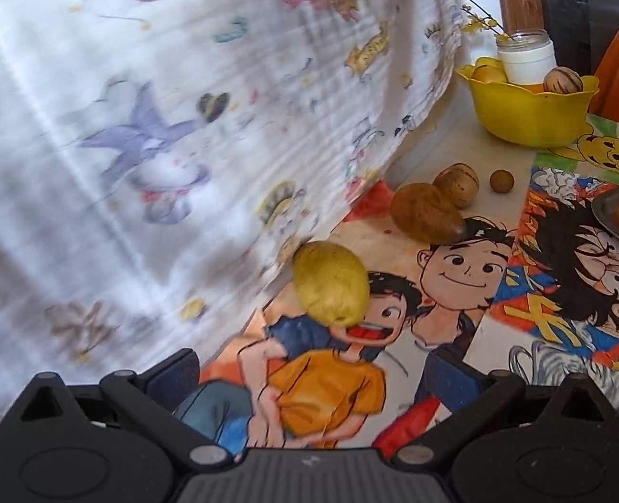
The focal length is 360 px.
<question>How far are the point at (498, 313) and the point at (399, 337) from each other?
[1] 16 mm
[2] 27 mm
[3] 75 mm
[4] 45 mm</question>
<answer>[3]</answer>
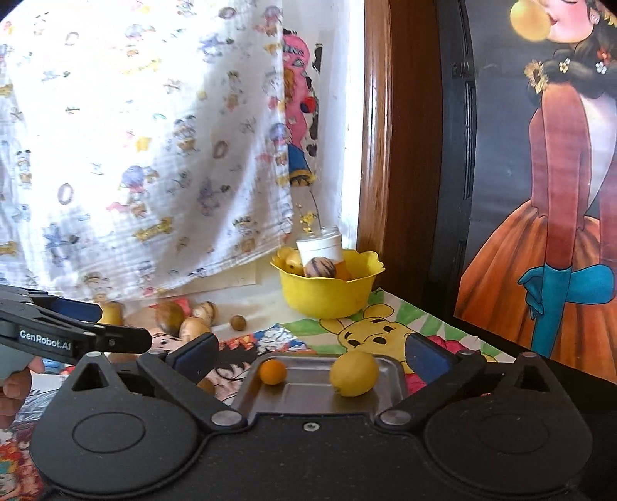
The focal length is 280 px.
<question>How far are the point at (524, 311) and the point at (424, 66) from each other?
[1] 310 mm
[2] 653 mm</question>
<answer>[2]</answer>
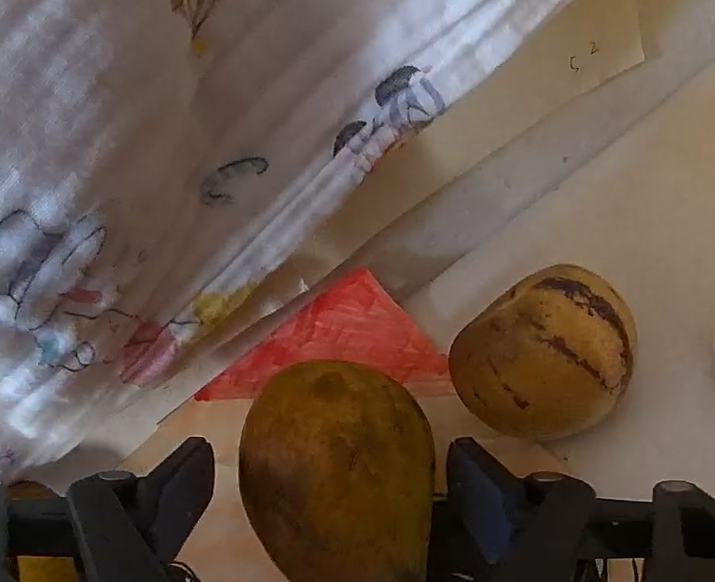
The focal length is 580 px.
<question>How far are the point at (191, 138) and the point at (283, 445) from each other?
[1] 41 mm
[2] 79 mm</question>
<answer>[2]</answer>
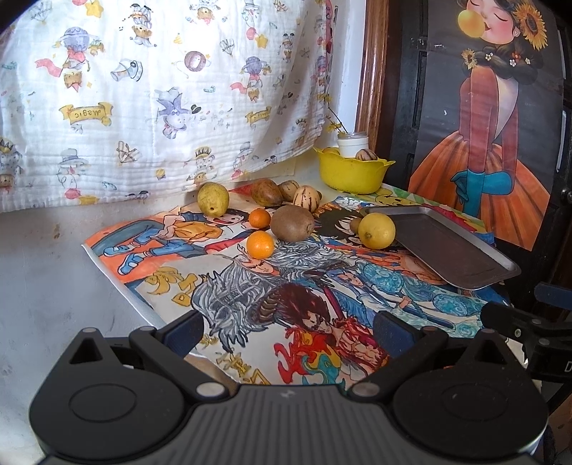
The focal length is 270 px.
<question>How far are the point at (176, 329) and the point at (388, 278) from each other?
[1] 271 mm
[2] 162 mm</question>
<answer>[1]</answer>
